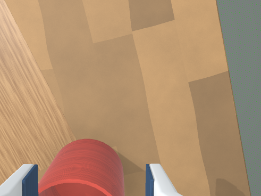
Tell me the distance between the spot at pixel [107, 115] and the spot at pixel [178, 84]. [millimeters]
95 mm
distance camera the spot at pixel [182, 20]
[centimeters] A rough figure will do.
31 cm
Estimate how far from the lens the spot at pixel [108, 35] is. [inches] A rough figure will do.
12 in
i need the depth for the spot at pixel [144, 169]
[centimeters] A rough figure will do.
33 cm
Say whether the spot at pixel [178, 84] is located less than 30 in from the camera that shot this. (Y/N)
Y
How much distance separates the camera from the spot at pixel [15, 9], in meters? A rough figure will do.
0.30 m
